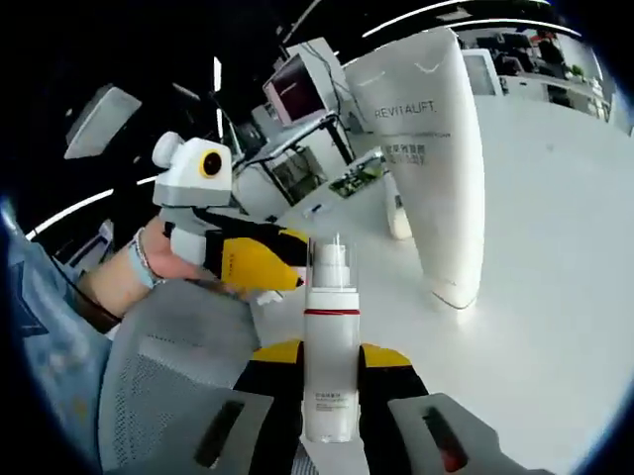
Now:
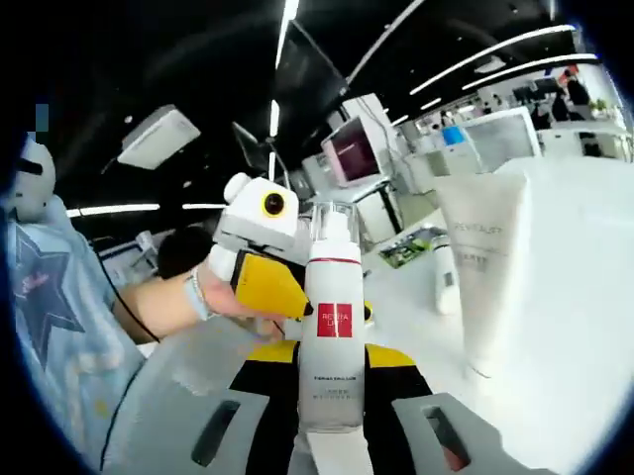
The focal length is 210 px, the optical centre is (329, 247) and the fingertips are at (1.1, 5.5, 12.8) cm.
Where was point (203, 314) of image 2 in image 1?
[148, 280]
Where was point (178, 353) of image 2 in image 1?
[140, 328]
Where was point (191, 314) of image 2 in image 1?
[138, 283]
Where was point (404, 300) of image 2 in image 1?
[357, 229]
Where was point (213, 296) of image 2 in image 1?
[158, 260]
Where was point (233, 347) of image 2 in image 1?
[193, 312]
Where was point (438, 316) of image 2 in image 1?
[393, 242]
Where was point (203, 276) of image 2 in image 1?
[147, 241]
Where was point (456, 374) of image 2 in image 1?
[421, 305]
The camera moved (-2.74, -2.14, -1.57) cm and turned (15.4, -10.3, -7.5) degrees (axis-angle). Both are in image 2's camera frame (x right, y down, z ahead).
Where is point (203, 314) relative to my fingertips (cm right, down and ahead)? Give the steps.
In image 1: (148, 280)
Lens distortion: too large to triangulate
Estimated depth ≈ 20.5 cm
Right of the camera ≈ -14.8 cm
Down from the camera ≈ 7.8 cm
Offset = (right, down, depth) − fingertips = (-14.8, 7.8, 20.5) − (1.1, 5.5, 12.8) = (-15.9, 2.3, 7.7) cm
Would the fingertips close on that exact spot? no
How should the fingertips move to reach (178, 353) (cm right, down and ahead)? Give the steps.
In image 1: (140, 328)
Lens distortion: too large to triangulate
Estimated depth ≈ 18.5 cm
Right of the camera ≈ -18.8 cm
Down from the camera ≈ 13.3 cm
Offset = (right, down, depth) − fingertips = (-18.8, 13.3, 18.5) − (1.1, 5.5, 12.8) = (-19.9, 7.8, 5.7) cm
Would the fingertips close on that exact spot? no
